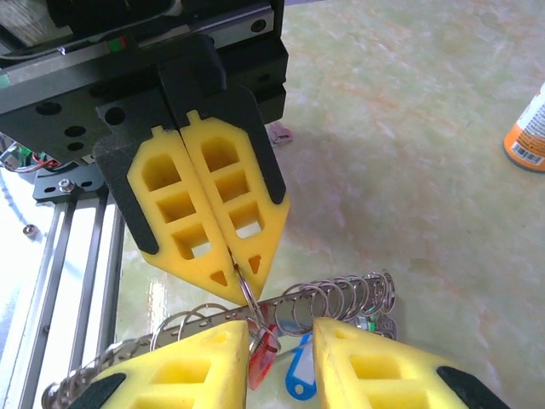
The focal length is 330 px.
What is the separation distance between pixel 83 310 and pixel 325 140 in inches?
10.55

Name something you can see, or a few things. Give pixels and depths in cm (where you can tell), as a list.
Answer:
- red tag (263,361)
- keys (300,376): 21.2 cm
- keyring (341,294)

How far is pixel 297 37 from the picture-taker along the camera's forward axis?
18.13 inches

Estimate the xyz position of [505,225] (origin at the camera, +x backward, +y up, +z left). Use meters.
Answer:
(-0.280, -0.017, -0.197)

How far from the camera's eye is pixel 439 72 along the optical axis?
0.400 meters

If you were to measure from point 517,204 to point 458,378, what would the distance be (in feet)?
0.967

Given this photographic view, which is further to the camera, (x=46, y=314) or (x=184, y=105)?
(x=46, y=314)

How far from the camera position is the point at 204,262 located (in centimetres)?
10.8

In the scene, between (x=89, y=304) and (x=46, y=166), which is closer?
(x=89, y=304)

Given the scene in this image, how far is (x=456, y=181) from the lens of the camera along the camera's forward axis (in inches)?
12.12

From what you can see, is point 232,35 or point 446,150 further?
point 446,150

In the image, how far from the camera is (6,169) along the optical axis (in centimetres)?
34.4

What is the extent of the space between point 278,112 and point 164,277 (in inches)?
6.86

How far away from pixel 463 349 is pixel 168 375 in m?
0.229

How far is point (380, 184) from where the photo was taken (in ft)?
1.018

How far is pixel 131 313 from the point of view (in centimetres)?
25.3

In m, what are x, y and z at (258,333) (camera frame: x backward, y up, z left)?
(-0.116, -0.045, 0.006)

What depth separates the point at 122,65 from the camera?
101 millimetres
